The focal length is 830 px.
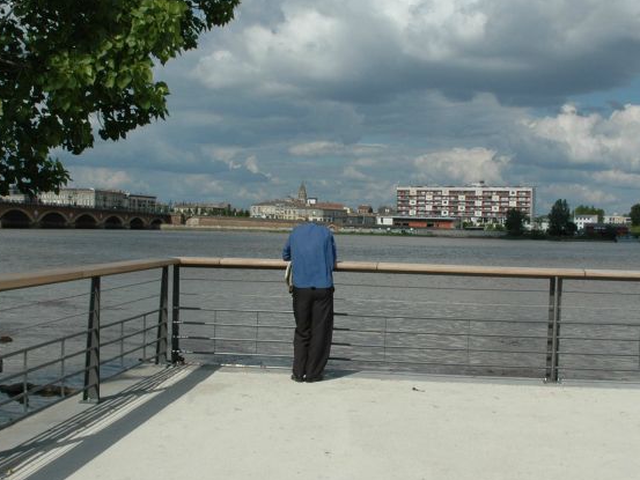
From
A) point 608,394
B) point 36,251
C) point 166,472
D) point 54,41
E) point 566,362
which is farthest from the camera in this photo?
point 36,251

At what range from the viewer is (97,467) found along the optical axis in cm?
422

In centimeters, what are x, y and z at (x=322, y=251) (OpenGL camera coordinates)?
(2, -9, -672)

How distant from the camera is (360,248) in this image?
71.5m

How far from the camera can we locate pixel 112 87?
493cm

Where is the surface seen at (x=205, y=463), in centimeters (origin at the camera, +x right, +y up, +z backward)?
(-59, -116, -431)

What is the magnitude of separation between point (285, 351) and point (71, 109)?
9.71 meters

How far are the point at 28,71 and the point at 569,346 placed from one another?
14.4 meters

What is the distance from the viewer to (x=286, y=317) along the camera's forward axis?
1911 centimetres

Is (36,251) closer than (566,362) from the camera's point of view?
No

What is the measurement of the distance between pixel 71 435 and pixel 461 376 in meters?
3.24

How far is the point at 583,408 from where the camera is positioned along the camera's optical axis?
5.76 m

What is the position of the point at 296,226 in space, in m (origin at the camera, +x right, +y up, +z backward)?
(-0.20, 0.12, -7.11)

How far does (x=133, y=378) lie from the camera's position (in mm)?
6610

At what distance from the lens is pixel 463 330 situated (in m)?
21.0

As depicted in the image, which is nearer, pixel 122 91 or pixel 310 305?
pixel 122 91

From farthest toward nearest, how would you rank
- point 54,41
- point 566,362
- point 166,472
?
point 566,362
point 54,41
point 166,472

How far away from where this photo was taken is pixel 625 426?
5.25 metres

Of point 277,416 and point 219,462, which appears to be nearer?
point 219,462

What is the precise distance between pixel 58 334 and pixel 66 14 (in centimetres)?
1507

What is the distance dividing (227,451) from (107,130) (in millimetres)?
2816

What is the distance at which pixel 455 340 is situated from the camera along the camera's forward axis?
17563 millimetres

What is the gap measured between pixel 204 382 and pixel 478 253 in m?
64.9
